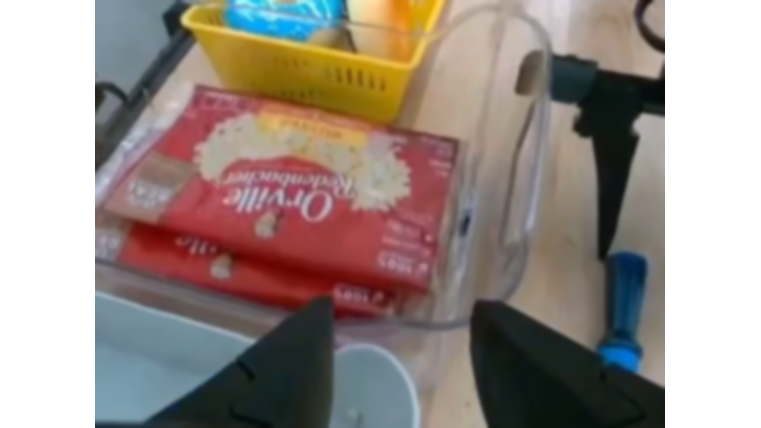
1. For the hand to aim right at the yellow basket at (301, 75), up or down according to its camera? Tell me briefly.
Head up to aim at the yellow basket at (301, 75).
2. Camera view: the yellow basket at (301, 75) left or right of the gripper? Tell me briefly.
Left.
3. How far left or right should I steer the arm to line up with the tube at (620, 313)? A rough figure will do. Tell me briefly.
Best guess: 122 millimetres right.
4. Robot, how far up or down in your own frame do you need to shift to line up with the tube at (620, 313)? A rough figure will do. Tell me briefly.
Go 74 millimetres down.
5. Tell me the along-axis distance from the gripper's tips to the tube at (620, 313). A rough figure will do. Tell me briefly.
Around 128 millimetres to go.
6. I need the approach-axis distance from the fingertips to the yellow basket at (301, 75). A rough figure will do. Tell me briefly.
227 millimetres or so.
